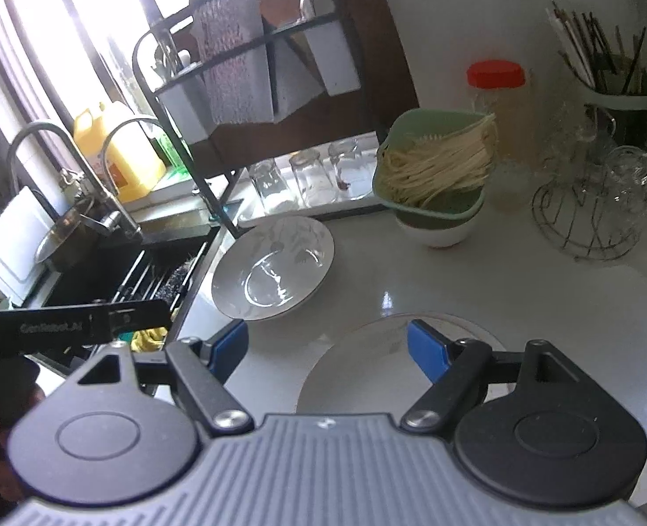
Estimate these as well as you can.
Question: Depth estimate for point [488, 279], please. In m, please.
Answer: Approx. 0.340 metres.

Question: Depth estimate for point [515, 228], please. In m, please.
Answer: Approx. 0.370 metres.

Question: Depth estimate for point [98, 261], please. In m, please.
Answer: Approx. 0.791 metres.

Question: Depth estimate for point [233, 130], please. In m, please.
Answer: Approx. 0.440 metres.

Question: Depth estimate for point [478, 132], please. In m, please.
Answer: Approx. 0.274 metres.

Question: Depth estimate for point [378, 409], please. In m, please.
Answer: Approx. 0.285 metres.

